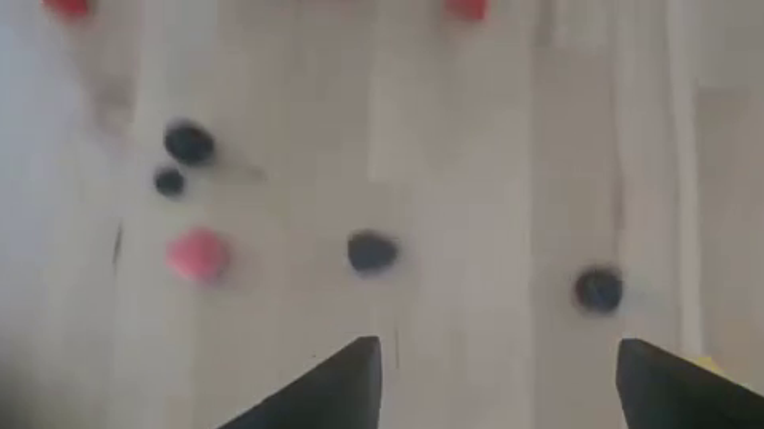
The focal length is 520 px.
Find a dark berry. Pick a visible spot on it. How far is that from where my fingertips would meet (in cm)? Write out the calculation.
Where the fingertips would meet: at (496, 374), depth ≈ 10.9 cm
Dark berry: at (598, 287), depth ≈ 26.9 cm
Forward = object depth - fingertip depth = 26.9 - 10.9 = 16.0 cm
Right of the fingertips ≈ 6.9 cm
Down from the fingertips ≈ -1.8 cm
Total distance = √(forward² + right² + down²) = √(16.0² + 6.9² + (-1.8)²) = 17.5 cm
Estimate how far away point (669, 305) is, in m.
0.28
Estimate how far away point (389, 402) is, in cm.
28.2
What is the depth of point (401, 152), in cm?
29.8
